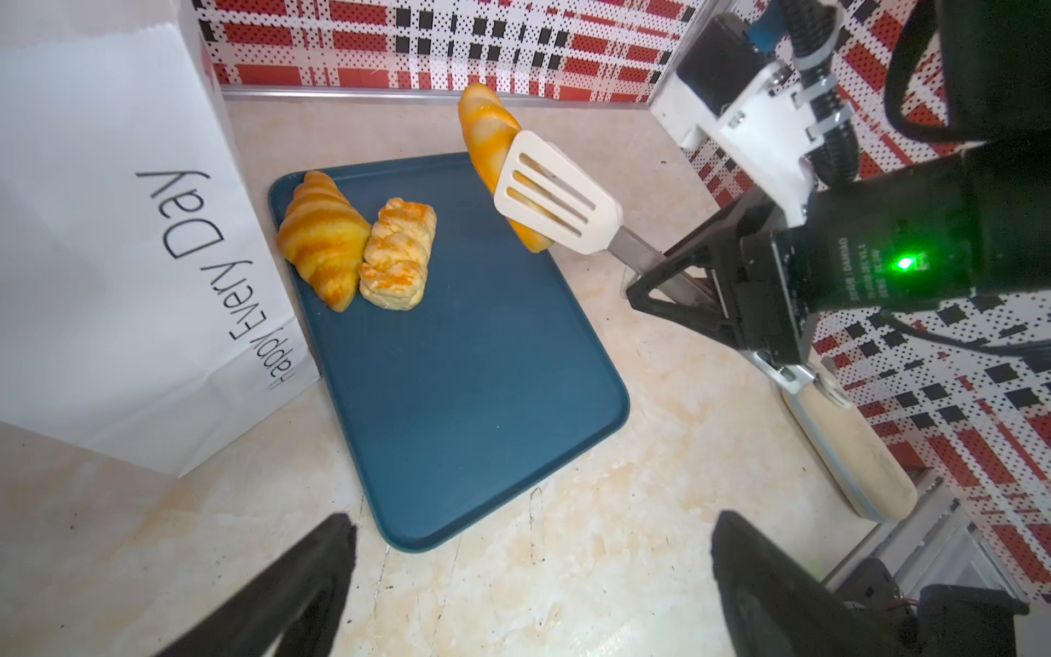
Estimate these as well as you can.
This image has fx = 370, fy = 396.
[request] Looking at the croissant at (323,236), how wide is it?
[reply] Approx. 9.6 cm
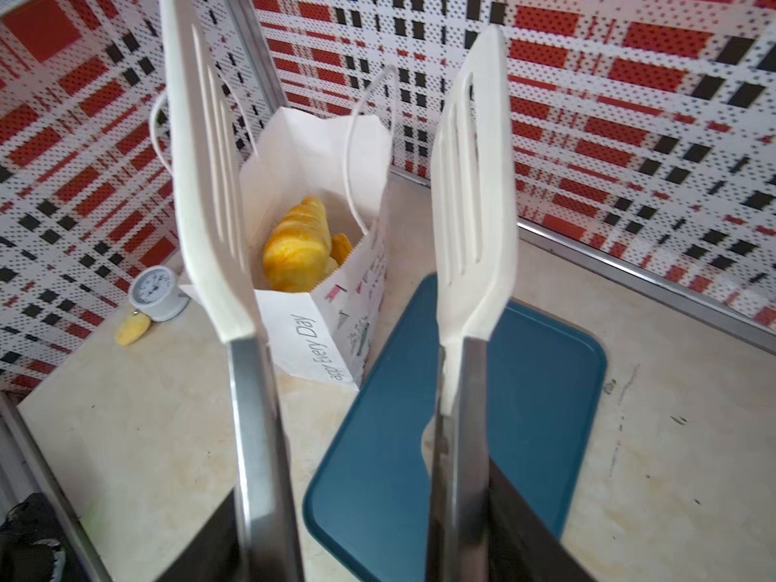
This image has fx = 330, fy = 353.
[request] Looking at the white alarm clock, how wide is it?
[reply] Approx. 9.7 cm
